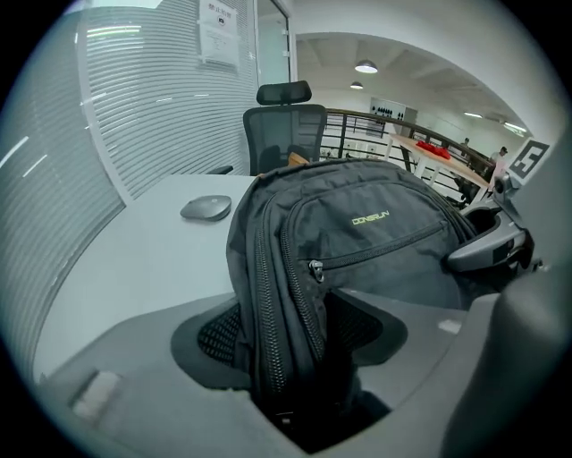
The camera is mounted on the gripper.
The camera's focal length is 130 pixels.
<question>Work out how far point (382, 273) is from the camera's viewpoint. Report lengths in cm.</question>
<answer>approx. 10.7cm</answer>
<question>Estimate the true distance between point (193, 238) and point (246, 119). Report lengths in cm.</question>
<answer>approx. 87.6cm</answer>
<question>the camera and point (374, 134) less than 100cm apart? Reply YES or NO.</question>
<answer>NO</answer>
